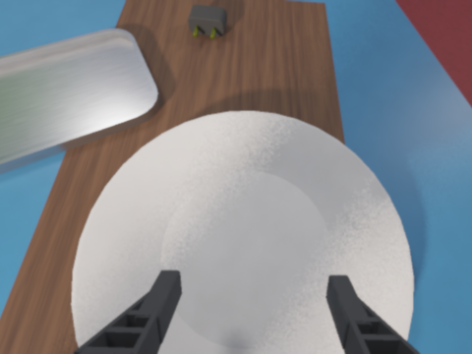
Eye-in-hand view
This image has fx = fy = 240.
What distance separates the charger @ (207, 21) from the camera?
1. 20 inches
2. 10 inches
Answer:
2
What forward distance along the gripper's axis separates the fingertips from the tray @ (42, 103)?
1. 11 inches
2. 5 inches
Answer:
2
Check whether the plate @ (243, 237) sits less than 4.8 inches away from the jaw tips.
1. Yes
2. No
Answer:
1
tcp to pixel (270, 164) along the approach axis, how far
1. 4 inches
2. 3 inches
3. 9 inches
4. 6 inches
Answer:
1
